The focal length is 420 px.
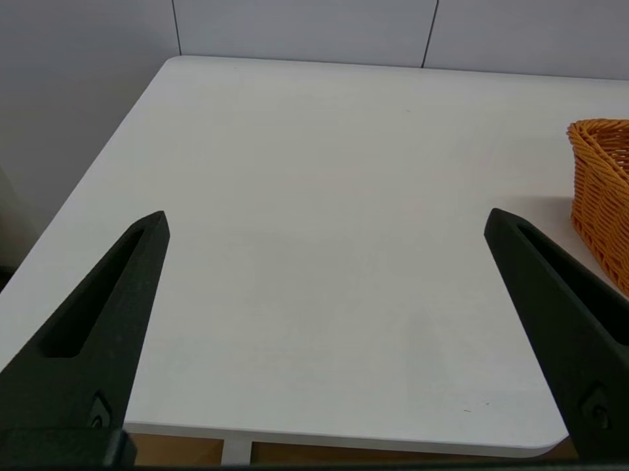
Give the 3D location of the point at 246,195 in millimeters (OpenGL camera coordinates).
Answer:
(-71, 41, -435)

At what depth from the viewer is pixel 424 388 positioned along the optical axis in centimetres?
29.3

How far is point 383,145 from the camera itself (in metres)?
0.526

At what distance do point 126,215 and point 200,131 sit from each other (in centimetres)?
16.8

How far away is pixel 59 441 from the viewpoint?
2.22 inches

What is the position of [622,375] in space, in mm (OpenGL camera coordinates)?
(53, -24, -73)

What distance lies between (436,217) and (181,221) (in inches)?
9.91

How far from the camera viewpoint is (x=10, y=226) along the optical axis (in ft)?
3.534

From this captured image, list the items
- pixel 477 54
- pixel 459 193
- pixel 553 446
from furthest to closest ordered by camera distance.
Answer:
pixel 477 54 > pixel 459 193 > pixel 553 446

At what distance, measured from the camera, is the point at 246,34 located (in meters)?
0.679

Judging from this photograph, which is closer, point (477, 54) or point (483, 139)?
point (483, 139)

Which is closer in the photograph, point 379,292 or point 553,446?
point 553,446

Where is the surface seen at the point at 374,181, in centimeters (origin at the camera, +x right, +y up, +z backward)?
(6.6, 6.0, -47.0)

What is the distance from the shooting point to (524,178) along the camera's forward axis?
0.495 metres

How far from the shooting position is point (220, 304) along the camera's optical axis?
33.2 centimetres

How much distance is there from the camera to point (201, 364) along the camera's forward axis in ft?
0.961

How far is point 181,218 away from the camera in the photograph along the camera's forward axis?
0.404m

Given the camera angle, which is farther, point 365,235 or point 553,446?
point 365,235

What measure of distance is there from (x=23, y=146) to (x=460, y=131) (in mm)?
852

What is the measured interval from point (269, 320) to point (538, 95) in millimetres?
591

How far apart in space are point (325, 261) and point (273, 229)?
63 millimetres

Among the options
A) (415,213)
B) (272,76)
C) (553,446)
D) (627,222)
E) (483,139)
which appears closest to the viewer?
(553,446)

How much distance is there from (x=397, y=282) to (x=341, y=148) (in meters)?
0.213
